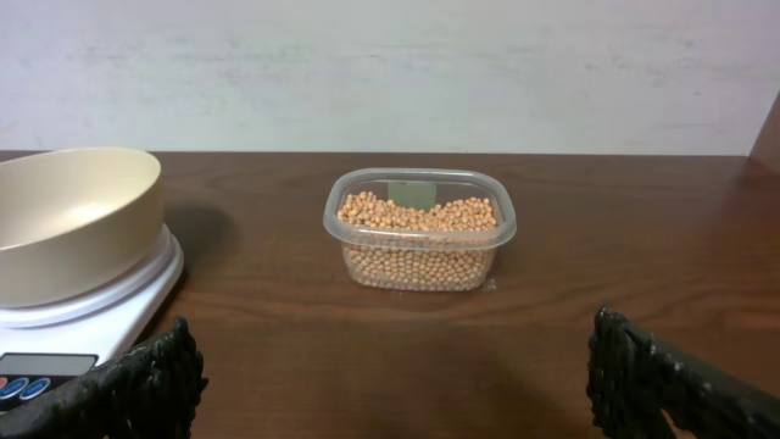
tcp to the bowl located at (79, 194) along the approach axis, how far
[A] 27.0 cm
[B] 51.8 cm
A
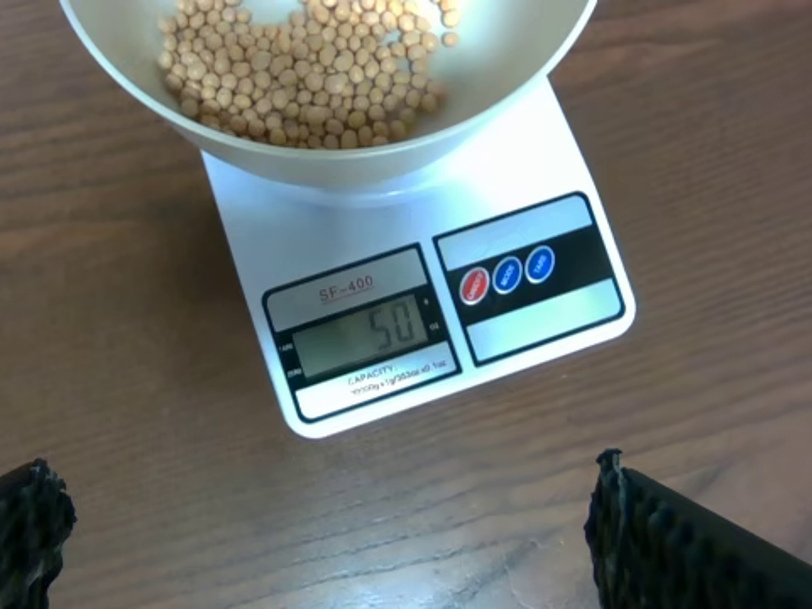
tcp to the bowl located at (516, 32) along the approach axis, how far
[A] 7.5 cm
[B] 15.6 cm
B
